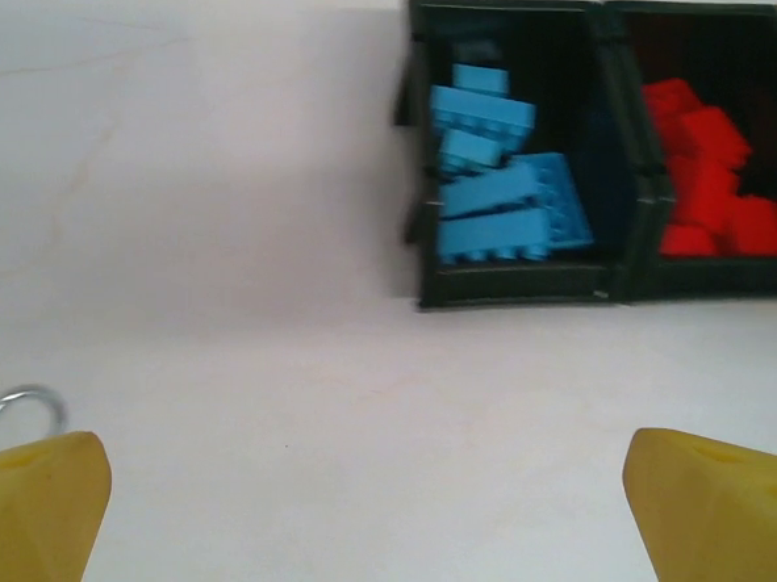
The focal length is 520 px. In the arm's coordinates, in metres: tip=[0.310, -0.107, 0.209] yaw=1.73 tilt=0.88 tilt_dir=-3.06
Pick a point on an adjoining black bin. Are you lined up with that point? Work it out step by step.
Adjoining black bin: at (554, 55)
Going straight down, the gripper lands at: (329, 488)
Gap right in the picture: about 0.138 m
Gap up in the picture: about 0.254 m
Picture right, in the arm's axes = (cos(yaw), sin(yaw)) = (cos(1.73), sin(1.73)) = (-0.159, 0.987)
Picture up, in the arm's axes = (-sin(yaw), cos(yaw)) = (-0.987, -0.159)
Move = gap right * picture right + gap up * picture up = 0.138 * (-0.159, 0.987) + 0.254 * (-0.987, -0.159) = (-0.273, 0.096) m
Goal = tip + move = (0.310, -0.107) + (-0.273, 0.096) = (0.037, -0.011) m
Length of the move = sqrt((-0.273)^2 + 0.096^2) = 0.289 m
Lined up (within 0.02 m)? 0.289 >= 0.02, so no
